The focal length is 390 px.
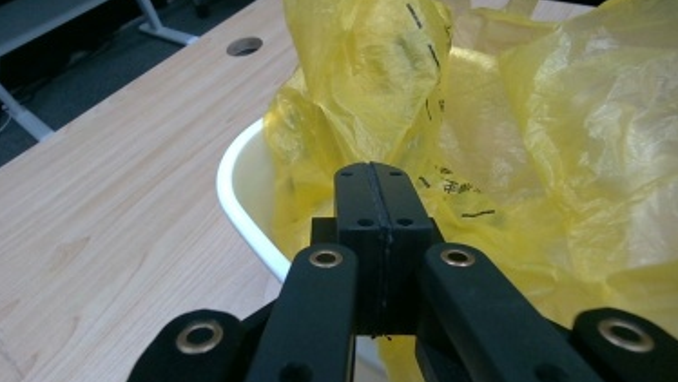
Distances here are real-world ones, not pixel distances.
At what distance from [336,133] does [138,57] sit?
2086 mm

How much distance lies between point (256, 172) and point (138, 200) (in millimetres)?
248

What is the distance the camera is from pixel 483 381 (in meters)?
0.055

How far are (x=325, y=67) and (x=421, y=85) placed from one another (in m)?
0.042

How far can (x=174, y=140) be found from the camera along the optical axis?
1.353 feet

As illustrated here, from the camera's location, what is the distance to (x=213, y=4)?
211.1 cm

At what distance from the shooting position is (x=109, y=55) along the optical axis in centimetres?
194.7

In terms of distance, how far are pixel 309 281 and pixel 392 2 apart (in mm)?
142

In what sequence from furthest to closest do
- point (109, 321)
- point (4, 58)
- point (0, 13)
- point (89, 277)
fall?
point (4, 58) → point (0, 13) → point (89, 277) → point (109, 321)

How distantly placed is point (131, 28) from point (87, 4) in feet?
1.209

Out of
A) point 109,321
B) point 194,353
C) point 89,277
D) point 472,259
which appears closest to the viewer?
point 194,353

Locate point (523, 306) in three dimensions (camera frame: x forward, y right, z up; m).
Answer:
(0.063, 0.029, -0.019)

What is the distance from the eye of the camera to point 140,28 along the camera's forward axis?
2.035 meters

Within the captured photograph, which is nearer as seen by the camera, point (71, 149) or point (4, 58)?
point (71, 149)

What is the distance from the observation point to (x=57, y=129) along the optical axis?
1.597 m

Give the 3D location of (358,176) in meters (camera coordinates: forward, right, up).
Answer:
(0.118, 0.006, 0.004)

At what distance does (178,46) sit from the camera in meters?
1.904

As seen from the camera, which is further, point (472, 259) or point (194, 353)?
point (472, 259)

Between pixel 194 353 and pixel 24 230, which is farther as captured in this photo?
pixel 24 230

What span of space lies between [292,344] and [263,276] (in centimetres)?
24.7

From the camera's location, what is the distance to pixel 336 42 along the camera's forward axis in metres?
0.157

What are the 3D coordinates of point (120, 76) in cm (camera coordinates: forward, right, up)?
(179.8, -100.6, 52.6)

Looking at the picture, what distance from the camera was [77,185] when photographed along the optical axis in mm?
386
